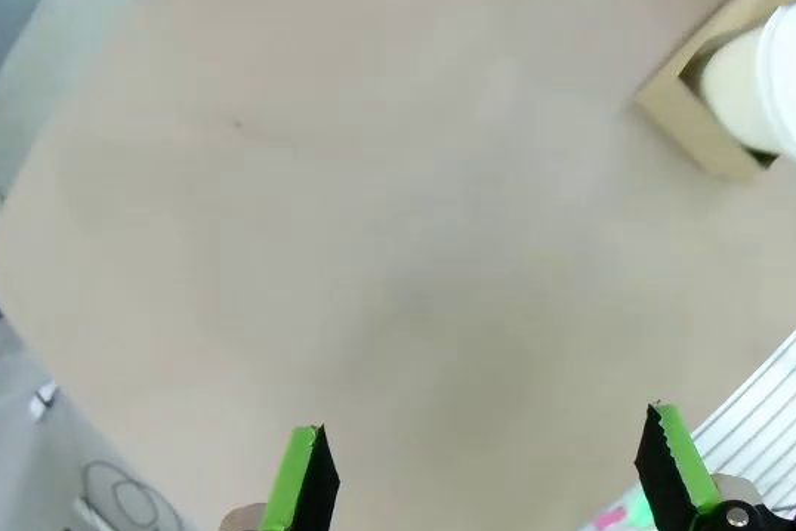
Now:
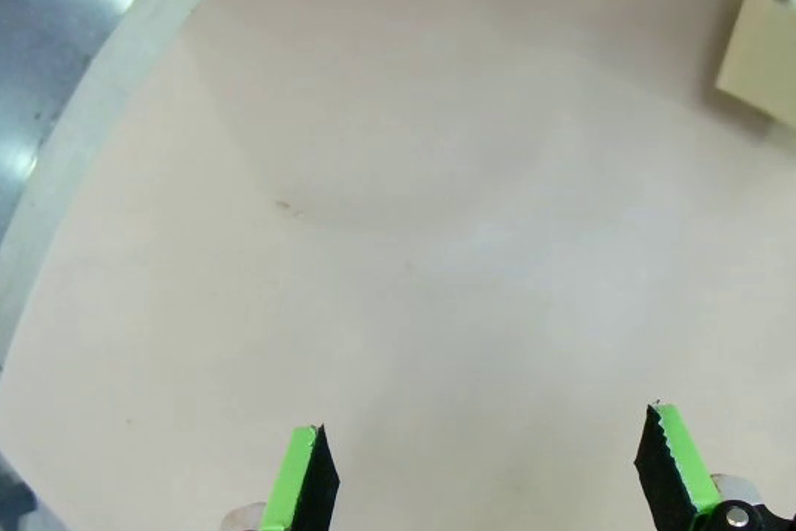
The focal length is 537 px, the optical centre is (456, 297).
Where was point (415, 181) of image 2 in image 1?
[348, 136]
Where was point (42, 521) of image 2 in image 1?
[5, 331]
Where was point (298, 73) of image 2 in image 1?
[271, 17]
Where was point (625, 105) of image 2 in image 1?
[546, 107]
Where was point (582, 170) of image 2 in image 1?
[490, 157]
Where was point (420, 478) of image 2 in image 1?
[310, 372]
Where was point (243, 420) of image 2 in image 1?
[185, 301]
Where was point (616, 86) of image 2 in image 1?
[544, 87]
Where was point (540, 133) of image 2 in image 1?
[463, 117]
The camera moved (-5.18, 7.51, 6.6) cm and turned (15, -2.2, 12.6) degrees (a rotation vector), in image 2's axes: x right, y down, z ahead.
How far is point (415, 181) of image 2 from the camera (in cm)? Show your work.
Match in image 1: (348, 136)
Lens distortion: small
Corrected for the turn = (348, 136) rotated by (-15, 2.2, -12.6) degrees = (357, 304)
Shift in y = 304 − 181 = 123 px
Pixels from centre = 304 − 297 = 7 px
Depth = (focal length × move down − pixels from centre × move ahead) / shift = (537 × 7.51 − 7 × 6.6) / 123 = (4032.87 − 46.2) / 123 = 3986.67 / 123 = 32.4 cm
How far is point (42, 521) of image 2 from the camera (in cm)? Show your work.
Match in image 1: (5, 331)
Lens distortion: too large to triangulate
Depth by eye ≈ 128.0 cm
